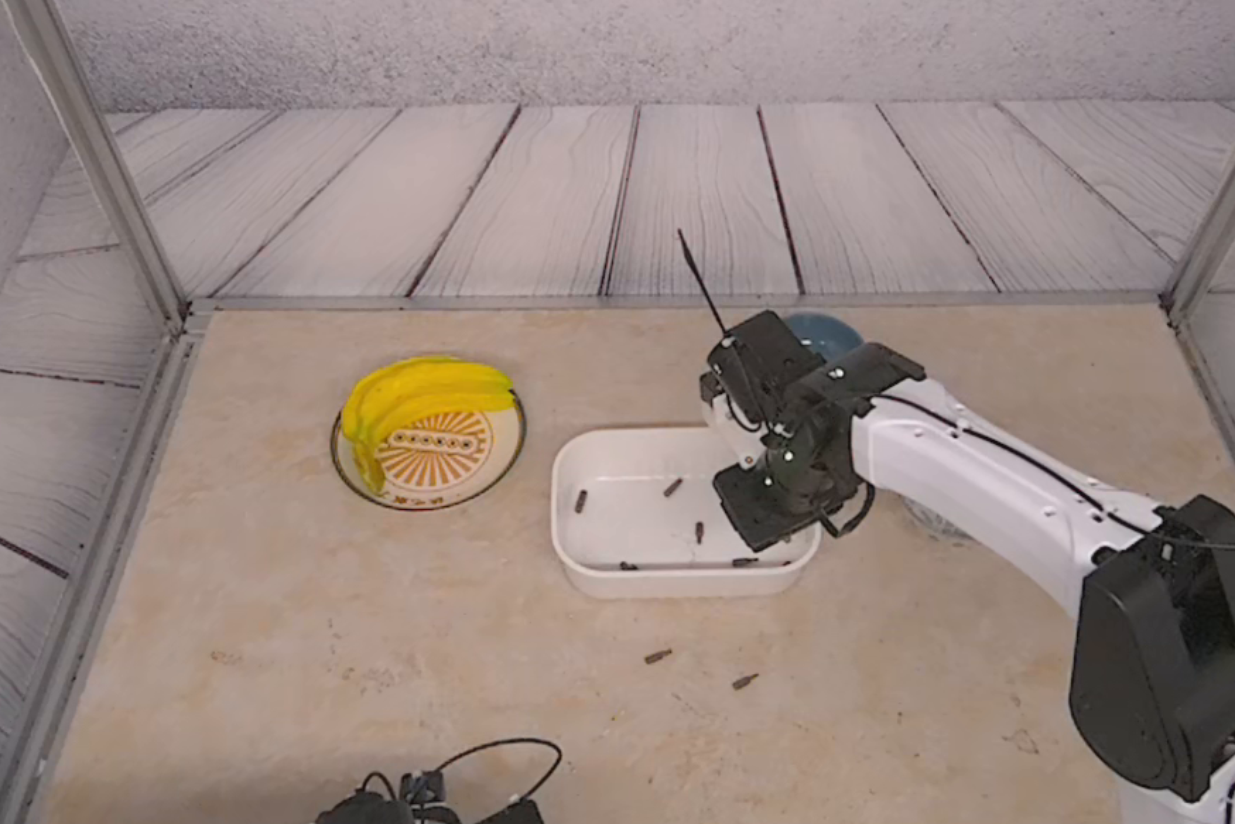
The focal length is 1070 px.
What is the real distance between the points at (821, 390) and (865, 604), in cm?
37.8
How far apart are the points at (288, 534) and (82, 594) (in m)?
0.211
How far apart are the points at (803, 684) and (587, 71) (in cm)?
61.3
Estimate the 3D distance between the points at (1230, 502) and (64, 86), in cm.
120.4
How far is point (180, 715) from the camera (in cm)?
91.9
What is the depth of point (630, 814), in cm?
87.0
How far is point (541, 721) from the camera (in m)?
0.915
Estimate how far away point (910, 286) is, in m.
1.263
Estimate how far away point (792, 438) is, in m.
0.695
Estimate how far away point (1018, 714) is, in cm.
91.5
